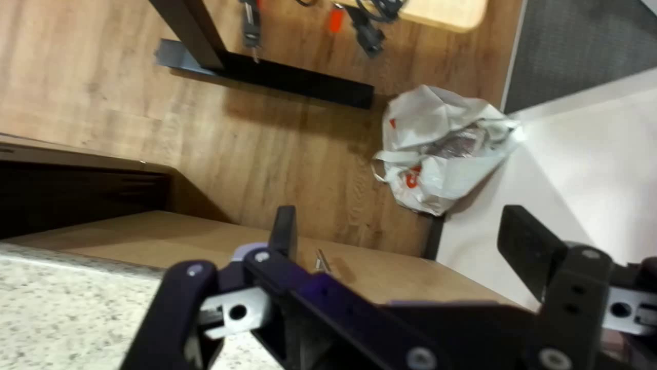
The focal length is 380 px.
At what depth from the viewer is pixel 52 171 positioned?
61.6 cm

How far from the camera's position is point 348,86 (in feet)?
4.103

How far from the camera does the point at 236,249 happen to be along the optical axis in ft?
2.508

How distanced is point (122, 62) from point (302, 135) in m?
0.618

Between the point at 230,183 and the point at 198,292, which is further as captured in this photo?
the point at 230,183

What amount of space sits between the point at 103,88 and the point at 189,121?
0.915 ft

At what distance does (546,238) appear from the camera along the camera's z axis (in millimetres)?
131

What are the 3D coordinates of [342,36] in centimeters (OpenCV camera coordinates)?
(3.9, -51.6, 130.2)

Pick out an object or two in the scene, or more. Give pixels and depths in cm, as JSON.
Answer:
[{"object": "dark bar", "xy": [298, 82], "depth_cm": 122.9}, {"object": "wood floor", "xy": [288, 169], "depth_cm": 126.9}, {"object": "crumpled white plastic bag", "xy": [446, 149], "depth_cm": 99.1}]

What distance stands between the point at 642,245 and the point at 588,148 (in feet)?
0.751

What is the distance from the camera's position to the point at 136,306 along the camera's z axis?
0.379 m

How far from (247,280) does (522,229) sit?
0.104 m

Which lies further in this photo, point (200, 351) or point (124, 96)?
point (124, 96)

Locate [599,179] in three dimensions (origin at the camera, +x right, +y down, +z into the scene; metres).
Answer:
(0.475, -0.012, 0.667)

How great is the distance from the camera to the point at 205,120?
1.237 meters

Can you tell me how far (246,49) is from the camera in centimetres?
124.9

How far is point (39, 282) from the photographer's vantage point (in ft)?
1.215

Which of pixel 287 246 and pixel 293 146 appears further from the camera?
pixel 293 146
